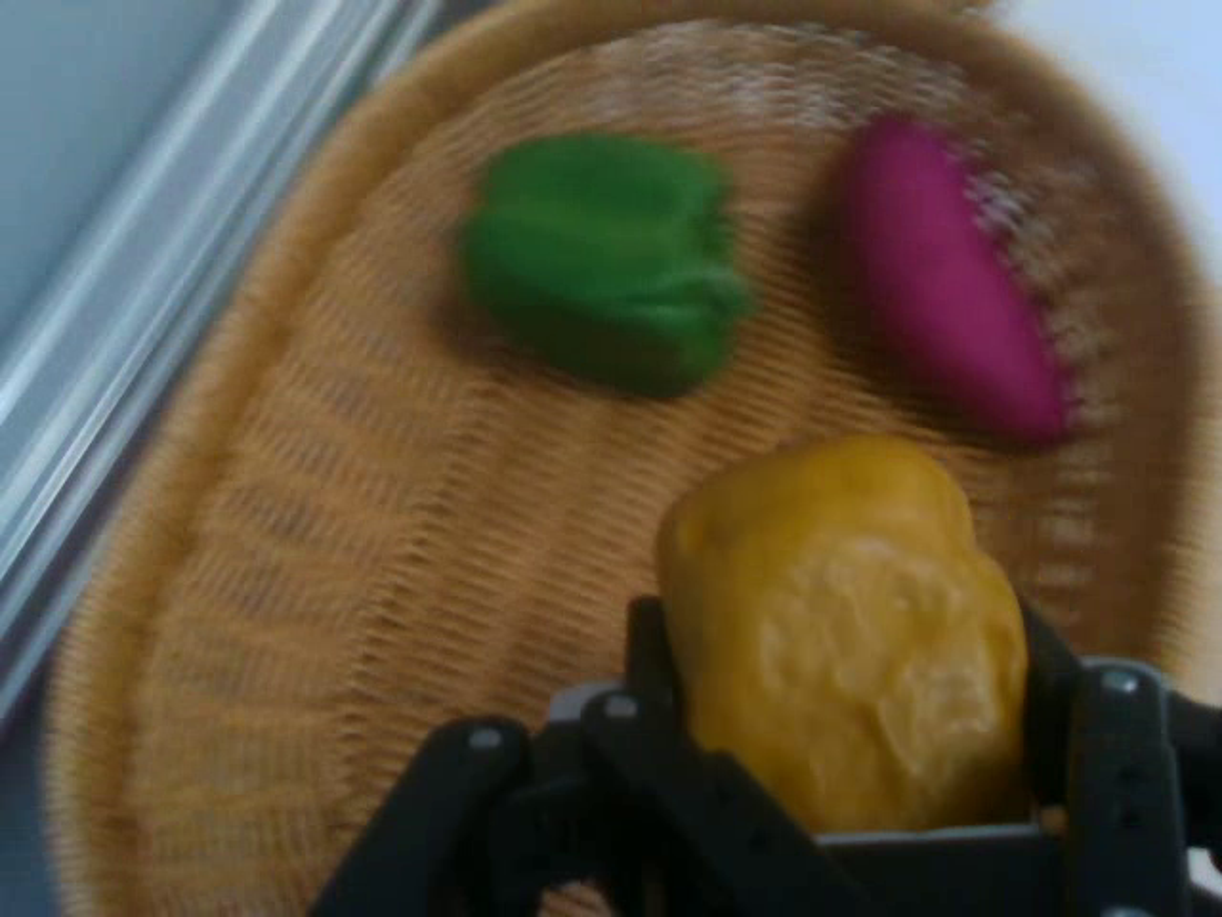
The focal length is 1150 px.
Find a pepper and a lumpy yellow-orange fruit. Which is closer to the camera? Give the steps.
Pepper: at (600, 260), depth: about 32.5 cm
Lumpy yellow-orange fruit: at (848, 629), depth: about 14.6 cm
Depths: 14.6 < 32.5
Closer to the camera: lumpy yellow-orange fruit
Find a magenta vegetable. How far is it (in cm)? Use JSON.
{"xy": [949, 272], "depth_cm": 32.8}
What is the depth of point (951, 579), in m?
0.15
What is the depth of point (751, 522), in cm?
15.8
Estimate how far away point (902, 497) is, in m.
0.16
